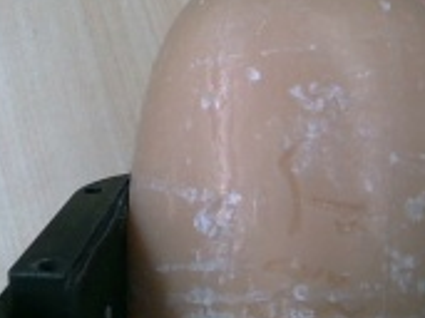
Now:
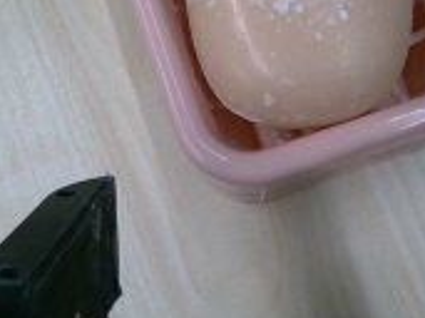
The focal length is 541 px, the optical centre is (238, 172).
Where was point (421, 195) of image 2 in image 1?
out of view
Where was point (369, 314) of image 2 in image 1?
hidden
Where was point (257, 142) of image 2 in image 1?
hidden
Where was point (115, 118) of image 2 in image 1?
hidden
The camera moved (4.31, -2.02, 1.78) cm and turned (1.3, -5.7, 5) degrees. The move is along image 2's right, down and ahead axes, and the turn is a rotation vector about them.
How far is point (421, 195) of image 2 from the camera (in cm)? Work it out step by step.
Match in image 1: out of view, so can't triangulate
Depth by eye ≈ 16.1 cm
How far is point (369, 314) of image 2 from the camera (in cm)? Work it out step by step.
Match in image 1: hidden, so can't triangulate
Depth by eye ≈ 15.8 cm
